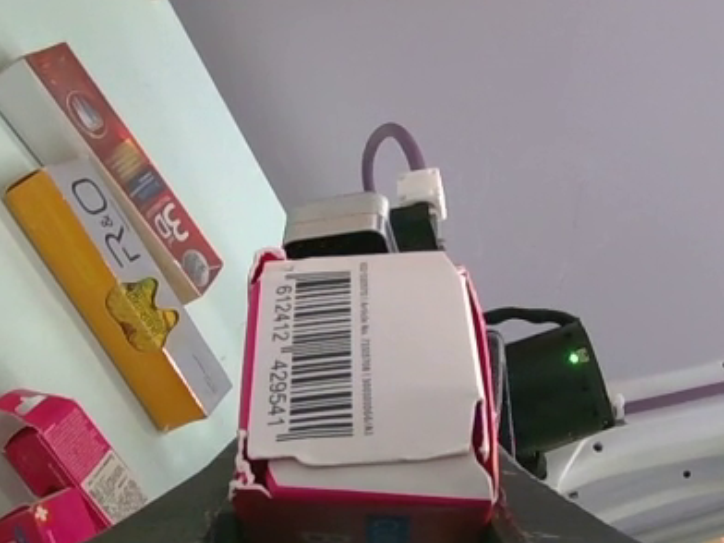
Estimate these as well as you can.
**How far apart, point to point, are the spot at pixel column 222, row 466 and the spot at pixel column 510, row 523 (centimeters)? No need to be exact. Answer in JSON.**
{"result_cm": 5}

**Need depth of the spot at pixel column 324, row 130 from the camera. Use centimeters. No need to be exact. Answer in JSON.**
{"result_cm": 88}

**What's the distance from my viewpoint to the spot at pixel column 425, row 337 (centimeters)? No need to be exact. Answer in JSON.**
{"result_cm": 9}

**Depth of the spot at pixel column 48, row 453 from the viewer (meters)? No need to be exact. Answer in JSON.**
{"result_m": 0.36}

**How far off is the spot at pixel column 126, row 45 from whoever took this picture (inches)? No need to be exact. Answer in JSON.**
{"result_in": 27}

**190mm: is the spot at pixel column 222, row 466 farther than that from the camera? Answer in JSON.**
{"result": false}

